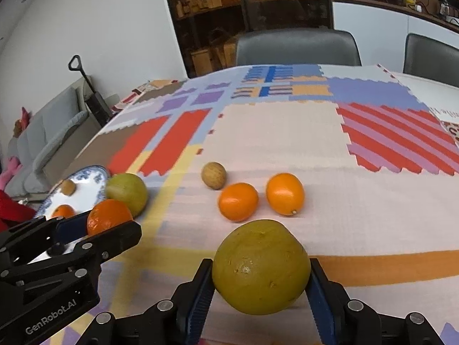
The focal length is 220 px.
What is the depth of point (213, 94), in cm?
41.6
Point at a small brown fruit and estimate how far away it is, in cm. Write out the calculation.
Location: (213, 175)
Endpoints: (213, 162), (213, 189)
Size in the image = 189 - 162 = 27 px
Actual size: about 2.7 cm
Distance = focal length * actual size / size in the image = 220 * 2.7 / 27 = 22.0 cm
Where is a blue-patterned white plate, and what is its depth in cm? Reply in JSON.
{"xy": [91, 179], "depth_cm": 27.0}
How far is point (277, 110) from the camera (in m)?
0.320
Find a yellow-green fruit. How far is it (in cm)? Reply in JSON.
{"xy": [261, 267], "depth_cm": 9.0}
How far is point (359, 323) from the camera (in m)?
0.064
